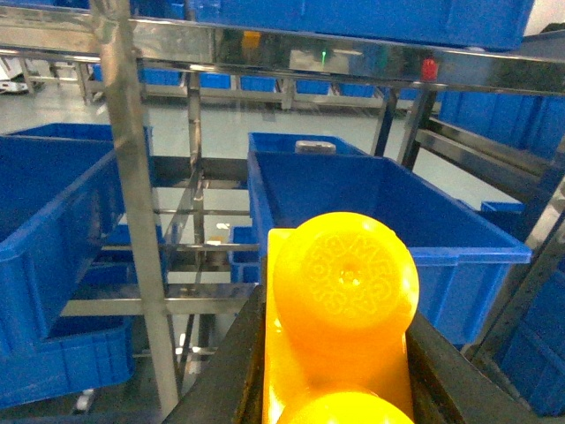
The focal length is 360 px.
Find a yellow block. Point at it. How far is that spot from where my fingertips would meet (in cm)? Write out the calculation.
Where the fingertips would meet: at (320, 299), depth ≈ 10.0 cm
Yellow block: at (342, 274), depth ≈ 6.9 cm
Forward = object depth - fingertip depth = 6.9 - 10.0 = -3.1 cm
Right of the fingertips ≈ 0.1 cm
Down from the fingertips ≈ -1.2 cm
Distance = sqrt(forward^2 + right^2 + down^2) = sqrt((-3.1)^2 + 0.1^2 + (-1.2)^2) = 3.3 cm
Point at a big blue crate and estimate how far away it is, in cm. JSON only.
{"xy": [463, 255], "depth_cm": 44.0}
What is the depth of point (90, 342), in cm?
81.0
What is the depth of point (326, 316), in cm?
6.7
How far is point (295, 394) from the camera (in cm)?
7.1
